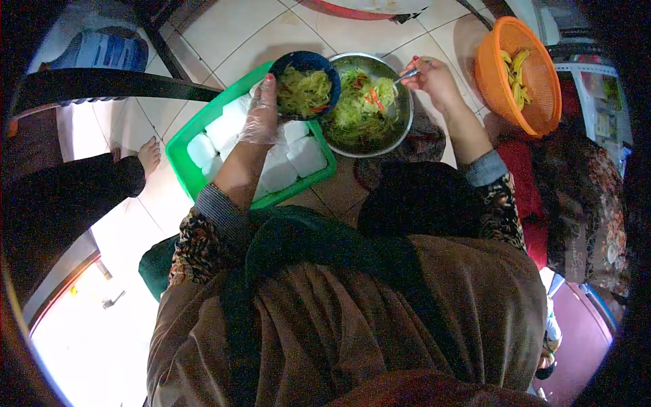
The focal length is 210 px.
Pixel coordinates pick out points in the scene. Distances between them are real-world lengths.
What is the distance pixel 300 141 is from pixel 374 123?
199 mm

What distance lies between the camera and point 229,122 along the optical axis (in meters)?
0.481

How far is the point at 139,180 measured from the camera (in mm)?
563

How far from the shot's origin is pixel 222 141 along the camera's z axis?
1.663 feet

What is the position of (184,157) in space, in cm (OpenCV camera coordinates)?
(-39.3, -12.8, 50.2)

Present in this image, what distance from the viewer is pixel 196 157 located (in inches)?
20.65

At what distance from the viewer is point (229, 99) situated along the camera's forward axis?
0.429 m

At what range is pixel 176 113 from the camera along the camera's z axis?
52.8 cm

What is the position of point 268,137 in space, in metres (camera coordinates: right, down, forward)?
(-0.082, -0.101, 0.312)

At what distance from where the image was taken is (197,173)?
0.528m

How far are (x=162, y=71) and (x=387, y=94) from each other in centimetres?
48.9

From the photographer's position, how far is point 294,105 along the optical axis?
0.344 metres

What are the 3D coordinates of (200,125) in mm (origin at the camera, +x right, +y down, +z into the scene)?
(-322, -204, 467)

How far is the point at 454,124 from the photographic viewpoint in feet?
0.931

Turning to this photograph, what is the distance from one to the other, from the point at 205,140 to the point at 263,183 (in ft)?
0.727

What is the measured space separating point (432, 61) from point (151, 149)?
0.850 m

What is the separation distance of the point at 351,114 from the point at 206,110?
358mm
